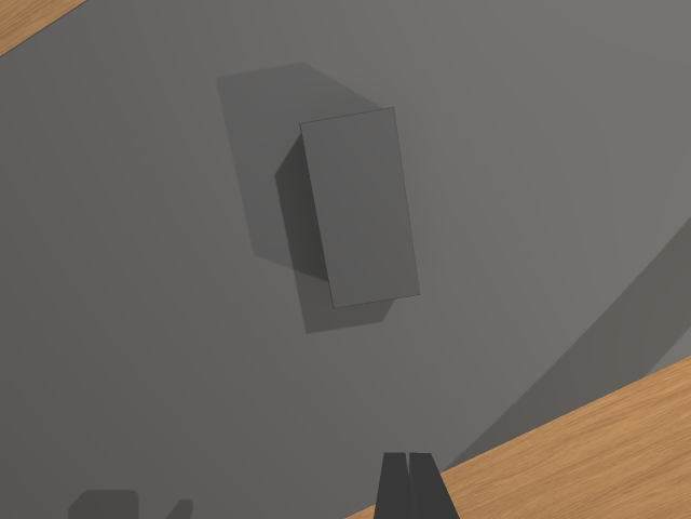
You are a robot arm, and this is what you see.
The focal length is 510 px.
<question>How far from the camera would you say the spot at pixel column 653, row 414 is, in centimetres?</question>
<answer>approximately 127.1 centimetres</answer>
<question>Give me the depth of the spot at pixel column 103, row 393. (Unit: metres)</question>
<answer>approximately 0.490 metres</answer>
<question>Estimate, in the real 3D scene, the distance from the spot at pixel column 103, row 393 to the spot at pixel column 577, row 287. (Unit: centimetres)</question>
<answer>approximately 45.3 centimetres</answer>
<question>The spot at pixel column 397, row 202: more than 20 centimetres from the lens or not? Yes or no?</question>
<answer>yes</answer>
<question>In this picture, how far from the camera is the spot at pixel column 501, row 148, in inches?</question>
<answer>approximately 17.1 inches</answer>
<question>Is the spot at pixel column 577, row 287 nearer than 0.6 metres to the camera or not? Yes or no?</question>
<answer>yes</answer>
